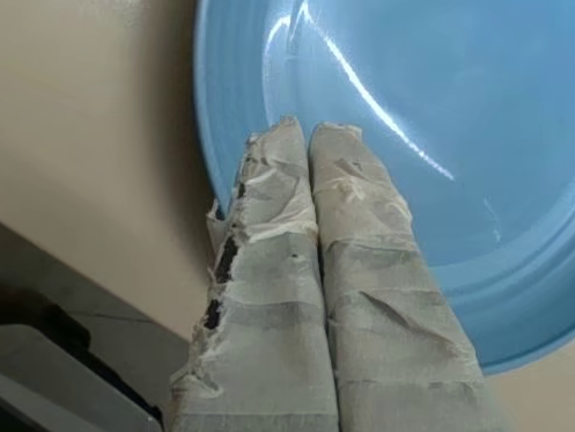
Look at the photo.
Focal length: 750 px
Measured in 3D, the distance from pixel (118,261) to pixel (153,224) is 1.4 cm.
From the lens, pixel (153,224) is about 21.6 cm away.
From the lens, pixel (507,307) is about 26.1 cm away.
